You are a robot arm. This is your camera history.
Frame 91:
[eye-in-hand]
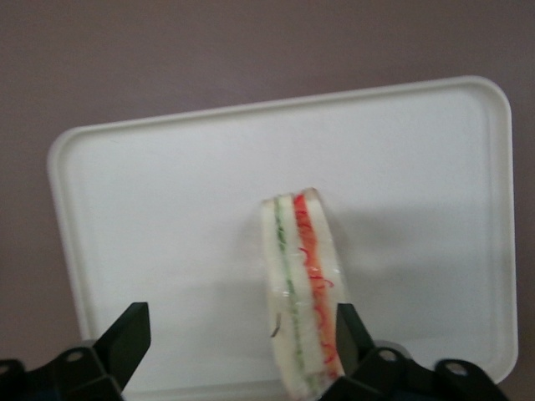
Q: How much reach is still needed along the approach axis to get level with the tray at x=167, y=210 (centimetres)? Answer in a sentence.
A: Moving straight along its axis, the tool tip reaches the level of the tray at x=167, y=210 after 12.7 centimetres.
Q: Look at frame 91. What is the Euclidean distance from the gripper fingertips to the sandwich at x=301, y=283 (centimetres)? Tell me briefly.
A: Distance from the fingertips to the sandwich at x=301, y=283: 7.7 centimetres.
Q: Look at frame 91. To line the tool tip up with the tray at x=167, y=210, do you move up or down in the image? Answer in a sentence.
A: Judging by the wrist camera, the tool tip reaches alignment with the tray at x=167, y=210 by moving up.
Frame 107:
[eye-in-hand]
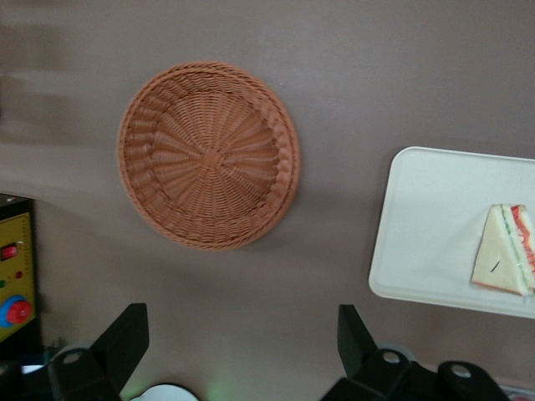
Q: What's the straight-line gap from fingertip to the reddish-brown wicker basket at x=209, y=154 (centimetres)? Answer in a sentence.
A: Distance from the claw tips to the reddish-brown wicker basket at x=209, y=154 is estimated at 41.1 centimetres.
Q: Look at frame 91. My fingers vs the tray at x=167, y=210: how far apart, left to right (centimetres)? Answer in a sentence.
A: The lateral shift required before the jaws line up with the tray at x=167, y=210 is 7.7 centimetres left.
